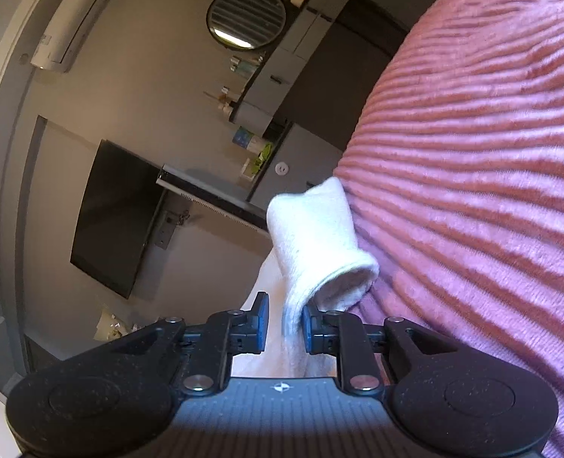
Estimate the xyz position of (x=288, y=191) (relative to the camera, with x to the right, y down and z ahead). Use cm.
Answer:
(2.7, -15.9, 119.0)

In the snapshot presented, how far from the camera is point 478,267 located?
0.275 ft

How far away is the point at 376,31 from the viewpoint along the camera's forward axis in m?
1.171

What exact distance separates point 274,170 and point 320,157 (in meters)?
0.200

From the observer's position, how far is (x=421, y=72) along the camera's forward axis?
6.86 inches

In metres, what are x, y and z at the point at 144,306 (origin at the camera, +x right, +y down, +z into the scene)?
(-1.022, 0.573, 1.862)

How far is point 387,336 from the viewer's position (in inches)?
3.22

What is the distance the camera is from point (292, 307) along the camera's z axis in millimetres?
127

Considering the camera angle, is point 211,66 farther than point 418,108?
Yes

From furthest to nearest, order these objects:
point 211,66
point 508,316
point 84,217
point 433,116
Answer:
point 84,217 → point 211,66 → point 433,116 → point 508,316

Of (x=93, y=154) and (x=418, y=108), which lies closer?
(x=418, y=108)

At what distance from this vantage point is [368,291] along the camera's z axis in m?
0.146

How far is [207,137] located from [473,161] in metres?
1.506

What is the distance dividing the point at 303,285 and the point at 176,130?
1.537m

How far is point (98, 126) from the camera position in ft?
4.536

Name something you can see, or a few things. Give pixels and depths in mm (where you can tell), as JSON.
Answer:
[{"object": "black wall TV", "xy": [116, 217], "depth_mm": 1561}, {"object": "pink blanket", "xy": [467, 186], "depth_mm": 103}, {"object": "air conditioner", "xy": [70, 28]}, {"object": "round vent", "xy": [246, 17], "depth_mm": 1177}]

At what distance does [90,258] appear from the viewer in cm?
162.5

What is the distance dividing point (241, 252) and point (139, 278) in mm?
786
